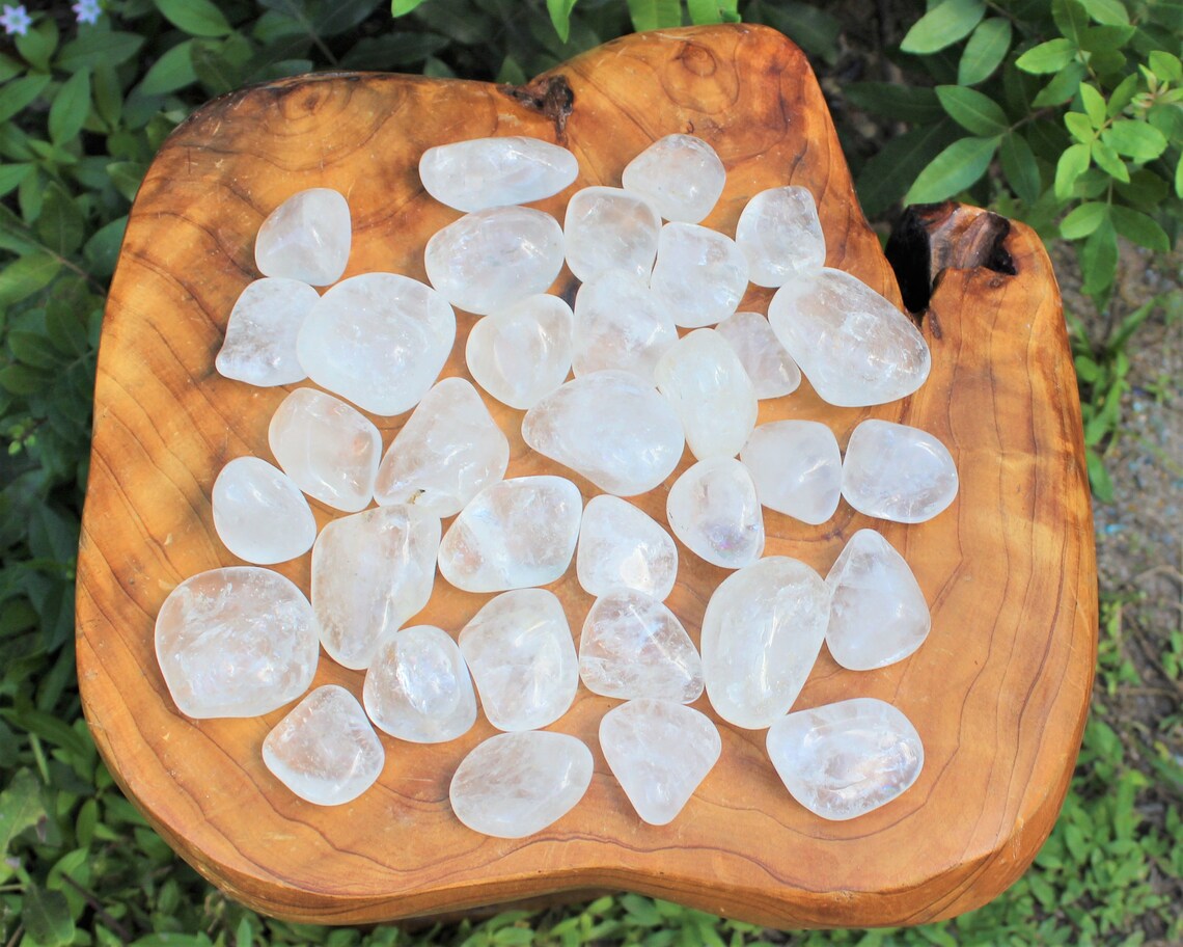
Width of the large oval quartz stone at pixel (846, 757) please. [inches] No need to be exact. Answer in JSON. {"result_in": 1}
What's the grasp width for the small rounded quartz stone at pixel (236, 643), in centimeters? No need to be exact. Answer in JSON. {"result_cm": 3}
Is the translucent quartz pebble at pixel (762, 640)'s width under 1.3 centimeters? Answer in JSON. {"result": false}
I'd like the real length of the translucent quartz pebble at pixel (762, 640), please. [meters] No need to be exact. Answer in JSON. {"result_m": 0.04}
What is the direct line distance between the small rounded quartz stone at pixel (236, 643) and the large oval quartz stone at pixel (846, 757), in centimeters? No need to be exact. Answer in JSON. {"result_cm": 13}
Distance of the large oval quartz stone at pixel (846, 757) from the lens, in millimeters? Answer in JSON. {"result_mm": 331}
